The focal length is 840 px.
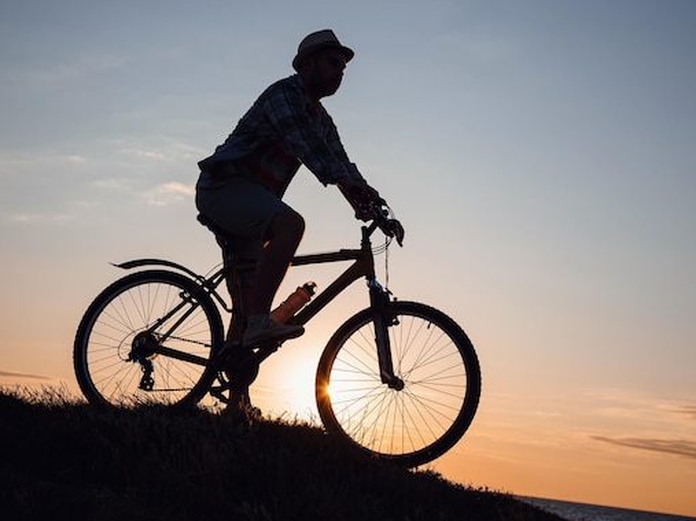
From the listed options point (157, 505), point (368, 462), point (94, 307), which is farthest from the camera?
point (94, 307)

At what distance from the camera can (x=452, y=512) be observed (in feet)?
19.6

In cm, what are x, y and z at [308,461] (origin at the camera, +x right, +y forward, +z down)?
(-30, 632, 151)

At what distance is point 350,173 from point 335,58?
1035mm

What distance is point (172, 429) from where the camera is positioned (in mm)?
6374

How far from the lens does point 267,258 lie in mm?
7212

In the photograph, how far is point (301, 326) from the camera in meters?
7.31

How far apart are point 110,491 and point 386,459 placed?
2.48 meters

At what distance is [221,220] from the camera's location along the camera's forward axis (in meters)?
7.58

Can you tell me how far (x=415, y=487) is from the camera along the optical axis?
20.5 ft

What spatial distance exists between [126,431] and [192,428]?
0.54 m

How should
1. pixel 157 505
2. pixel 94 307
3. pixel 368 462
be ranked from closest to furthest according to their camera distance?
1. pixel 157 505
2. pixel 368 462
3. pixel 94 307

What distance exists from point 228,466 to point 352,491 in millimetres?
885

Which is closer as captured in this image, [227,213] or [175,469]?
[175,469]

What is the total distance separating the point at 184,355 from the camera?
7810 mm

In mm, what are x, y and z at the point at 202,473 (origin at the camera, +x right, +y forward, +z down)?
(-968, 5588, 1420)

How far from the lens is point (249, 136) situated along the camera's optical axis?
758 centimetres

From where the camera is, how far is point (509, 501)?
683 cm

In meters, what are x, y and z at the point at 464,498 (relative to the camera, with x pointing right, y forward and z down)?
(0.90, 6.49, 1.83)

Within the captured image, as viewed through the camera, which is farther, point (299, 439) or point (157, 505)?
point (299, 439)

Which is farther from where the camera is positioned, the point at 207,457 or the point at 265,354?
the point at 265,354

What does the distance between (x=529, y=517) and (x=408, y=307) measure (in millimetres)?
2102

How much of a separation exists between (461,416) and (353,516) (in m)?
2.02
